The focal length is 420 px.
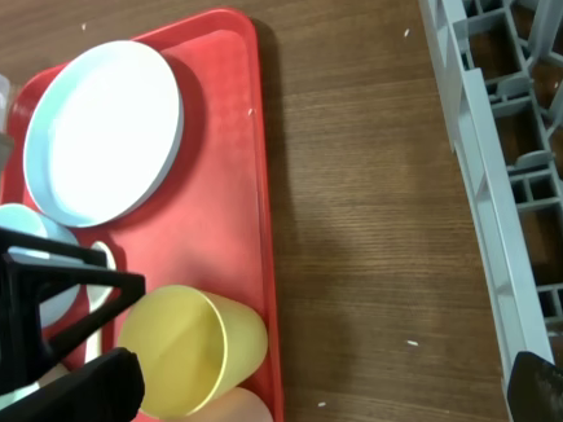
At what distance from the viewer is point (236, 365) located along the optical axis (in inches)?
10.24

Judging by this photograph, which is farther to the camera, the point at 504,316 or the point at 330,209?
the point at 330,209

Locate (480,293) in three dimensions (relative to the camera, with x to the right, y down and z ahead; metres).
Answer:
(0.131, 0.054, 0.264)

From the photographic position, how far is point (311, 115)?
1.137 feet

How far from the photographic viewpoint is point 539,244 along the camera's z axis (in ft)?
0.830

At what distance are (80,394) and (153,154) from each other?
0.342 m

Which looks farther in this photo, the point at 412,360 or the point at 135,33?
the point at 135,33

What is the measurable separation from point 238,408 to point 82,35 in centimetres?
43.5

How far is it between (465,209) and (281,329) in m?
0.159

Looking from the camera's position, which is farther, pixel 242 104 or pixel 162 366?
pixel 242 104

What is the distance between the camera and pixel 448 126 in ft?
0.936

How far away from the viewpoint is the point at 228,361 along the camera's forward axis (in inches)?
9.85

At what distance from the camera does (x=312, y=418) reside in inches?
11.41

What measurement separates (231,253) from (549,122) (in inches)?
9.76

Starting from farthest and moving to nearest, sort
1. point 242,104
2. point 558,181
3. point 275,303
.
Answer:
point 242,104, point 275,303, point 558,181

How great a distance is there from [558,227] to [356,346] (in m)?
0.154

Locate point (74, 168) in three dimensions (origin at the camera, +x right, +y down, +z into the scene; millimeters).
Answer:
(-203, -41, 434)

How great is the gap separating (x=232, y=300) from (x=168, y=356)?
55 millimetres

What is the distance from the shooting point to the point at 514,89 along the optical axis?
10.52 inches

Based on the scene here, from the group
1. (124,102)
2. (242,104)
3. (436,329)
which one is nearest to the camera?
(436,329)

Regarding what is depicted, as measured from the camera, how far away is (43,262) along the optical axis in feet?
0.758

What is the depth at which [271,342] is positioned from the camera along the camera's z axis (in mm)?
302

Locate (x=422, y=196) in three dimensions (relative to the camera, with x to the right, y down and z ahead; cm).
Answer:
(10.2, -1.1, 29.4)
